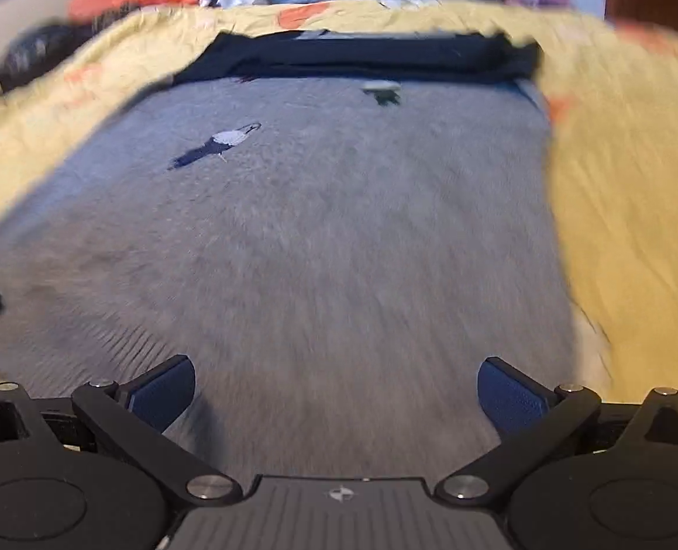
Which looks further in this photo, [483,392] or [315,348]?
[315,348]

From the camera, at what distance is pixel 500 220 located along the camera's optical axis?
8.35 inches

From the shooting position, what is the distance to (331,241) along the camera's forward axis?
215 millimetres

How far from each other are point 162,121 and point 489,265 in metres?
0.331

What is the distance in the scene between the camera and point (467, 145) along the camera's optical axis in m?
0.271

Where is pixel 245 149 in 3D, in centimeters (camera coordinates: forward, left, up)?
(30.3, 6.8, 9.1)

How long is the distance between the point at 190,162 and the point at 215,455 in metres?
0.228

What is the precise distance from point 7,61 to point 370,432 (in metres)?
1.270

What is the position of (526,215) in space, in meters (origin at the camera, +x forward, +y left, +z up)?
(0.214, -0.099, 0.031)

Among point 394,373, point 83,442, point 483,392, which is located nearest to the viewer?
point 83,442

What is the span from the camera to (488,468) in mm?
62

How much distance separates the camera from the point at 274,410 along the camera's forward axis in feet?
0.491

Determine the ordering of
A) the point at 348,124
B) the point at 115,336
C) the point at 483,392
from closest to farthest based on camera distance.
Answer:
the point at 483,392 → the point at 115,336 → the point at 348,124

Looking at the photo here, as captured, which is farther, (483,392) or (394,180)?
(394,180)

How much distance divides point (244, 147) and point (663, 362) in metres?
0.292

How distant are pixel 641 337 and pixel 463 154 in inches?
6.34

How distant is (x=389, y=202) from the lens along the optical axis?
0.767 ft

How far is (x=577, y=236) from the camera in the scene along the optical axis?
0.201 metres

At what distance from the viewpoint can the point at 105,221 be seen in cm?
25.8

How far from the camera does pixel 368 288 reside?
18.9 cm

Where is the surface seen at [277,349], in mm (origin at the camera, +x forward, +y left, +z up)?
(170, 24, -29)

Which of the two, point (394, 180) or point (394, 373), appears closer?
point (394, 373)

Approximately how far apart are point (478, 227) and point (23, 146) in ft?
1.692
